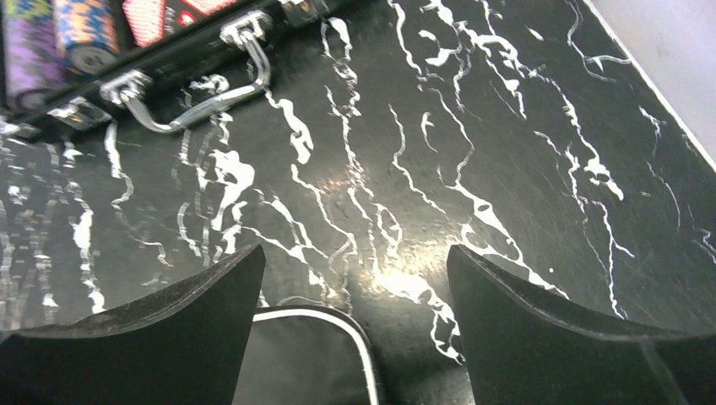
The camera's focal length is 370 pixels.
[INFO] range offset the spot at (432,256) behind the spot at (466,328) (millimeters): 86
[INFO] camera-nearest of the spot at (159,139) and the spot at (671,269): spot at (671,269)
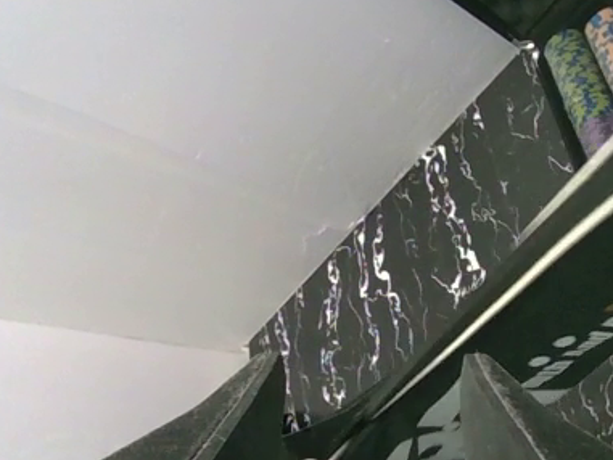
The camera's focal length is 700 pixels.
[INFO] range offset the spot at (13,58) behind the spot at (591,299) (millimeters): 427
